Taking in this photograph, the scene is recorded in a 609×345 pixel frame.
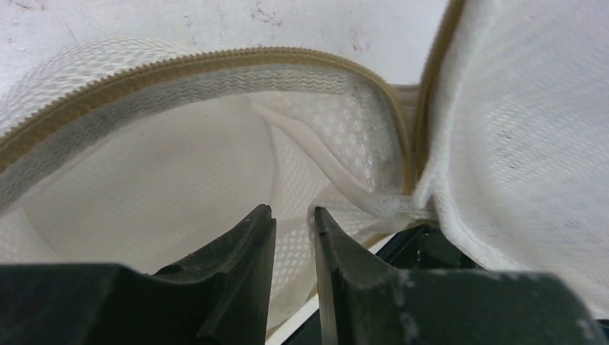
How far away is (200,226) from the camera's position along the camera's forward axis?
0.749 ft

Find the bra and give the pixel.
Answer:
(316, 144)

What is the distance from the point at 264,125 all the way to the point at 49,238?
155 millimetres

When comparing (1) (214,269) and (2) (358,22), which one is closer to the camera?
(1) (214,269)

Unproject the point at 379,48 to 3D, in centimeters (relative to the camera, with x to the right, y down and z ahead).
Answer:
(8.5, -14.2, 34.3)

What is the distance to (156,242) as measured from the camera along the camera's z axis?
0.21 meters

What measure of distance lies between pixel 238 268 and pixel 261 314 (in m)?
0.05

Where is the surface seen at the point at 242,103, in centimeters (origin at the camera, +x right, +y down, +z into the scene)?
(-4.6, -5.5, 23.5)

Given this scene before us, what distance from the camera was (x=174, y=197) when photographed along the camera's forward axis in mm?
216

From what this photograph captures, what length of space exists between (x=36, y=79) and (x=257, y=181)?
0.484 feet

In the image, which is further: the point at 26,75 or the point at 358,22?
the point at 358,22

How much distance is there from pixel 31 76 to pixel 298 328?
0.27 metres

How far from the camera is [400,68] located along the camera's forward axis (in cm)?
36.7

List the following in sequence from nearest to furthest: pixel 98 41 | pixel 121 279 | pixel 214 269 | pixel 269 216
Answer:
1. pixel 121 279
2. pixel 214 269
3. pixel 269 216
4. pixel 98 41

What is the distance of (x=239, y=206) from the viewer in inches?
9.64

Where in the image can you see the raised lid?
(517, 144)

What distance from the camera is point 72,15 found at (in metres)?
0.18

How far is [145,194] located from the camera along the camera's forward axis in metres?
0.20

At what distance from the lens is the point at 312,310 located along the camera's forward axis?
300mm
